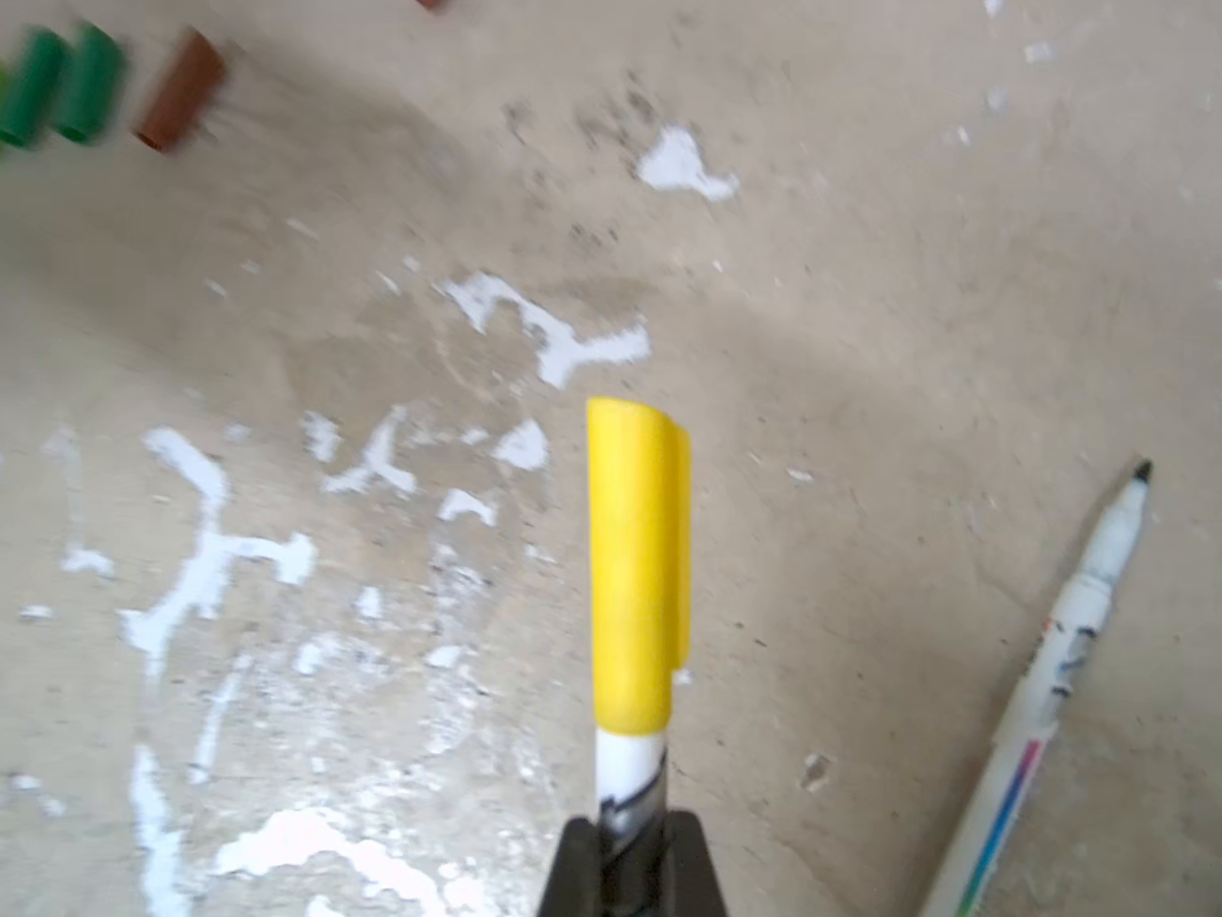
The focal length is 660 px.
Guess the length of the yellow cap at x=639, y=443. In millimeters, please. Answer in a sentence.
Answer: Tip to tip, the yellow cap at x=639, y=443 measures about 41 mm.
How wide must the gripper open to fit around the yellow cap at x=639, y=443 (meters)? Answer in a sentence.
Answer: The width across the yellow cap at x=639, y=443 works out to 0.013 m.
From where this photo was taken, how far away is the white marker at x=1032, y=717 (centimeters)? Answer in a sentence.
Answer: The camera is separated from the white marker at x=1032, y=717 by 15.1 cm.
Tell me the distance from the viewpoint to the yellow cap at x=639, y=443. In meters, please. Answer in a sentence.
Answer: The yellow cap at x=639, y=443 appears at a camera distance of 0.086 m.
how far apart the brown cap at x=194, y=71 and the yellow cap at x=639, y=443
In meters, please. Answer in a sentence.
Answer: Measured in 3D, the distance from the brown cap at x=194, y=71 to the yellow cap at x=639, y=443 is 0.252 m.
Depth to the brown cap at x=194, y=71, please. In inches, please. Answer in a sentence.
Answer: The distance between the lens and the brown cap at x=194, y=71 is 9.3 in.
